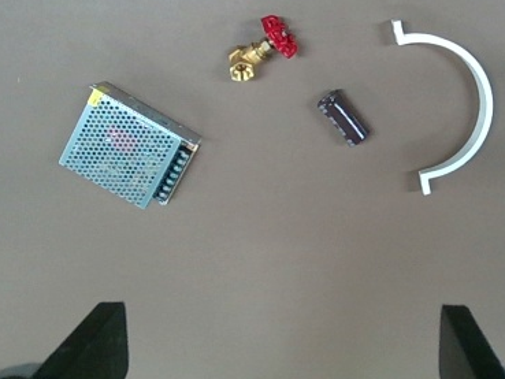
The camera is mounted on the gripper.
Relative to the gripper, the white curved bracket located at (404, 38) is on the right.
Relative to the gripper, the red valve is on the left.
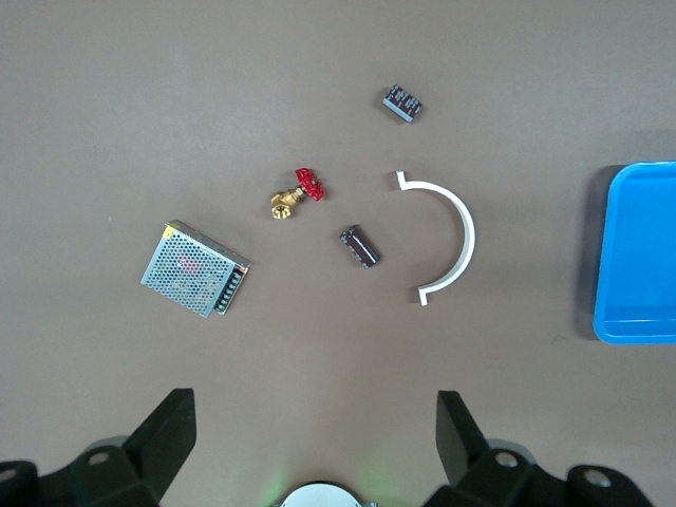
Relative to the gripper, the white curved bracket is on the right.
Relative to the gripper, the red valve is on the left.
